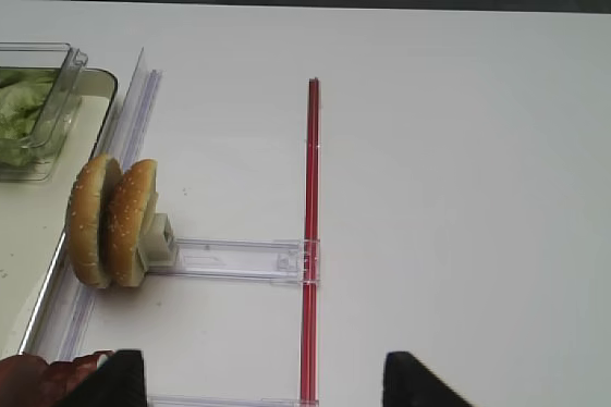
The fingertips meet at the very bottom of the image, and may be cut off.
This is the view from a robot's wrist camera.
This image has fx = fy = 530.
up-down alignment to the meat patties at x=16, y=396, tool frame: Down 0.105 m.
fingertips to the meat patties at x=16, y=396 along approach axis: 0.136 m.
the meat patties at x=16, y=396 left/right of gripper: Left.
